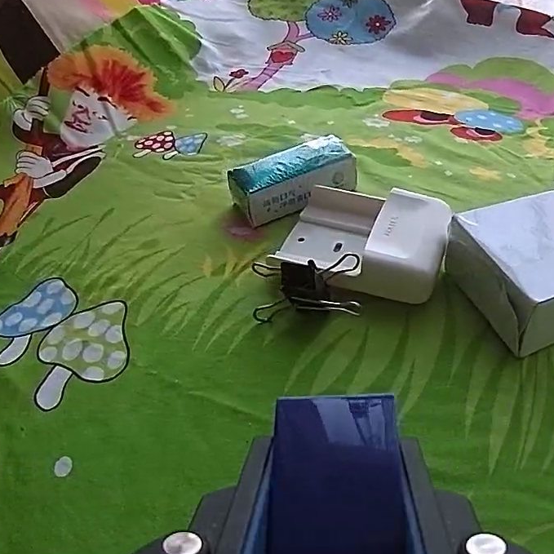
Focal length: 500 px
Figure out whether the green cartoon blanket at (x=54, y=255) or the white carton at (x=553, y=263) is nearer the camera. white carton
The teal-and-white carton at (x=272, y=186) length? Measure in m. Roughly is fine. 0.07
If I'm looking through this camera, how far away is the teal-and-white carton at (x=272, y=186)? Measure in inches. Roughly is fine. 10
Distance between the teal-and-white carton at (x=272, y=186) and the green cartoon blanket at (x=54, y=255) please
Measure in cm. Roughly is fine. 14
